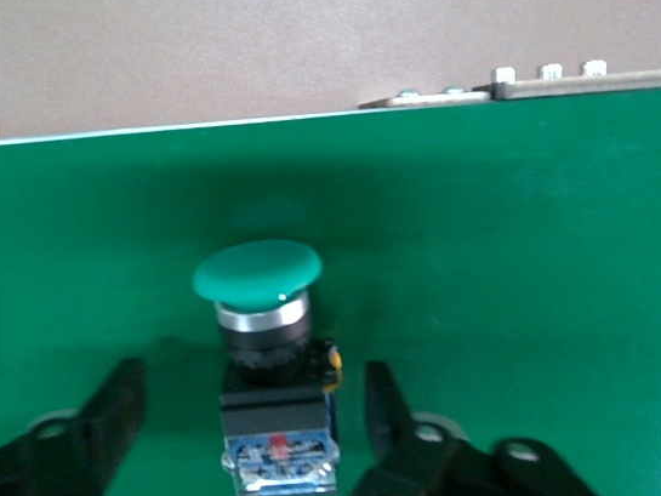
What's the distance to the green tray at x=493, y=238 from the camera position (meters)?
0.153 m
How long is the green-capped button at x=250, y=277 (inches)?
1.5 in
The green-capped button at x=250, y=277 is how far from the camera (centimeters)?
14.2 cm
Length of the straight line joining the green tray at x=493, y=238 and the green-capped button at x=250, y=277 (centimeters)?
8.0 cm
